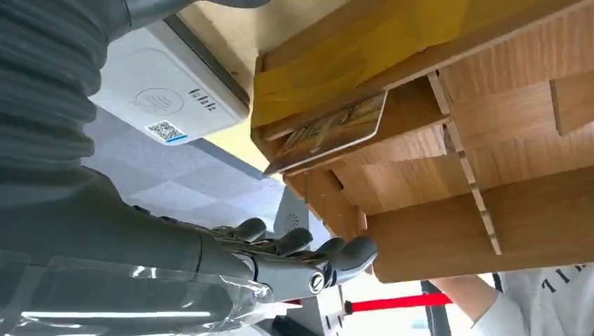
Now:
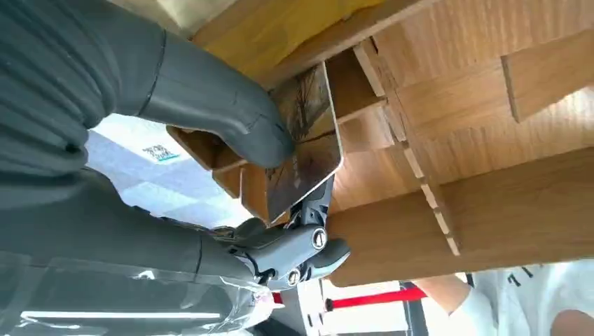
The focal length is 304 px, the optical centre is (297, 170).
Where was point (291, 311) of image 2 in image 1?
[310, 313]
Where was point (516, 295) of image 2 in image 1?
[551, 301]
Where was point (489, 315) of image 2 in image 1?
[520, 322]
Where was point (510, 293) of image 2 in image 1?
[544, 299]
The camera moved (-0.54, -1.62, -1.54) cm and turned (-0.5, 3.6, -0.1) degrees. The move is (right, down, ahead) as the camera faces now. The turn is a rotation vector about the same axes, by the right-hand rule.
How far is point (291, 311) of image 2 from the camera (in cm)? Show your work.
Match in image 1: (310, 313)
Lens distortion: small
Without the rotation = (310, 313) rotated by (0.5, -3.6, 0.1) degrees = (291, 310)
Shift in y = 310 - 311 = -1 px, too small to triangulate
Depth ≈ 119.5 cm
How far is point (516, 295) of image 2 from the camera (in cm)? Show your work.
Match in image 1: (551, 301)
Lens distortion: small
Without the rotation = (551, 301) rotated by (0.5, -3.6, 0.1) degrees = (519, 292)
Shift in x = 519 - 516 = 3 px, too small to triangulate
Depth ≈ 66.8 cm
